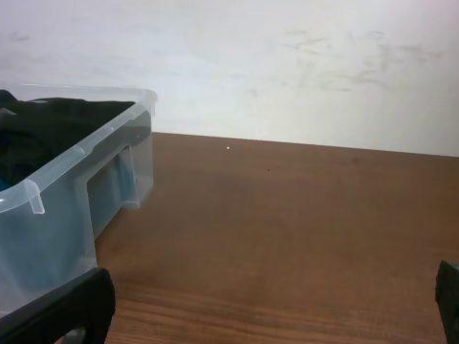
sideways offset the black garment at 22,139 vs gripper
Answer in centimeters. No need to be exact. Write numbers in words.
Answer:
Left twenty centimetres.
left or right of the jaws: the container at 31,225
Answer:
Left.
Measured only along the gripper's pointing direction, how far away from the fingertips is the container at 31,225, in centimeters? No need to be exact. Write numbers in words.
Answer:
Twelve centimetres.
